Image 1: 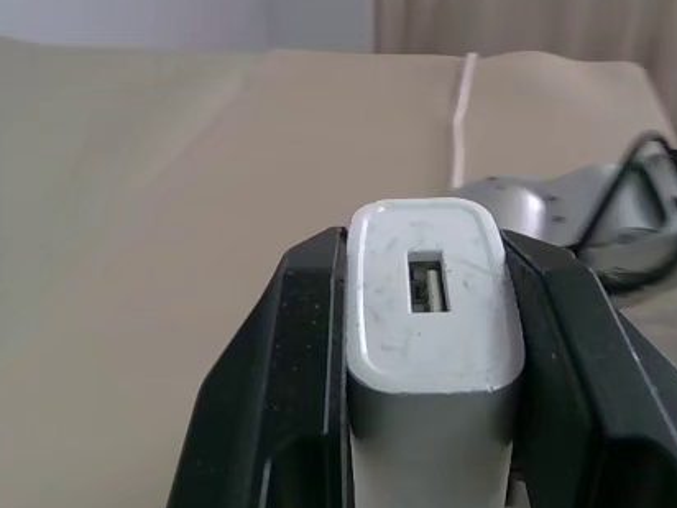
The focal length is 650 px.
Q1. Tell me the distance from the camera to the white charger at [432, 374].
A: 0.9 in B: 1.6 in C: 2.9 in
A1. C

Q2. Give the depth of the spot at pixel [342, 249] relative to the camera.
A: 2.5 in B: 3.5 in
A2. B

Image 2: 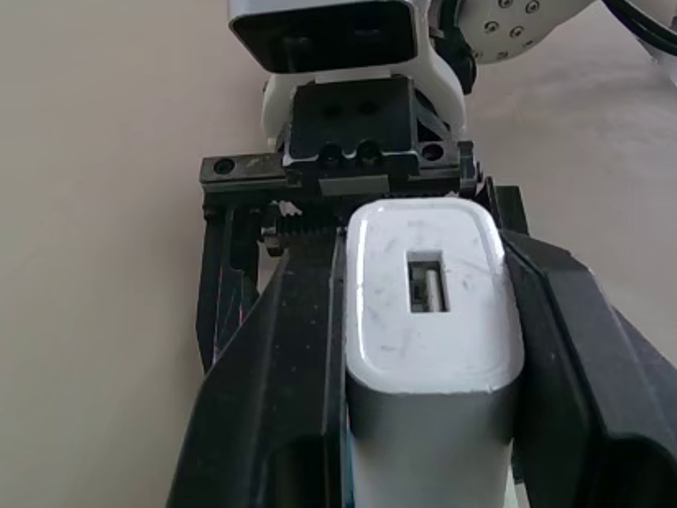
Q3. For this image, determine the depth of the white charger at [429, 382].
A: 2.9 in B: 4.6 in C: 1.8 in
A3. A

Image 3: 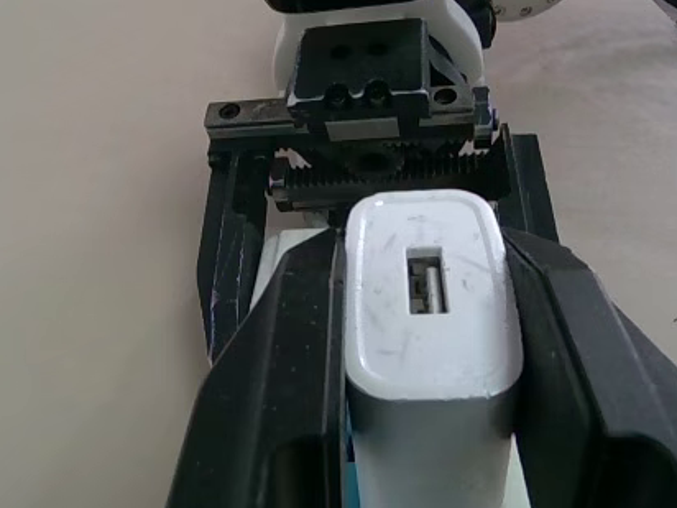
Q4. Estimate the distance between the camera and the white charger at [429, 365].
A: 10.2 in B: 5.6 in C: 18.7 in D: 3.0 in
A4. D

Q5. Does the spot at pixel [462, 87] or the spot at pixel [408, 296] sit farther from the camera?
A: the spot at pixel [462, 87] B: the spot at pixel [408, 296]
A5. A

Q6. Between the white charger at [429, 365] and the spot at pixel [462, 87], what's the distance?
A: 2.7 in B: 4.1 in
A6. B

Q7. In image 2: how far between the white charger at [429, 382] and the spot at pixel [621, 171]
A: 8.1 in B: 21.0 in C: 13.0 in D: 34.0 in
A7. A

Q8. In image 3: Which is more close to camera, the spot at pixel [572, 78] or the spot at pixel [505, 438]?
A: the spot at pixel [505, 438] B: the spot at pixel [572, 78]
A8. A

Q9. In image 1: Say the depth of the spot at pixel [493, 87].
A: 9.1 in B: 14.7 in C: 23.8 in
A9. C

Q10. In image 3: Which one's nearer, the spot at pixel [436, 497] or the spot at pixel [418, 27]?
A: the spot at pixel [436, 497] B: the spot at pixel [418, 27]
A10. A

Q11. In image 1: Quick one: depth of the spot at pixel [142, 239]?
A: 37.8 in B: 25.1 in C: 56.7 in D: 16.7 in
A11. D

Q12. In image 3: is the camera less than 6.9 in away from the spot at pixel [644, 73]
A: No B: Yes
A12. A

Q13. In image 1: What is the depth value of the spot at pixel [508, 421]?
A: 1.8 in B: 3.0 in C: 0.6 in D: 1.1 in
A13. B

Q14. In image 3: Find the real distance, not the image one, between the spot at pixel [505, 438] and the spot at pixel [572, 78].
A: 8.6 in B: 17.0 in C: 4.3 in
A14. A

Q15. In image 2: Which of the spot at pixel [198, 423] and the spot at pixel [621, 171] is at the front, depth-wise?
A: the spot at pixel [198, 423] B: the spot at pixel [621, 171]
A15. A

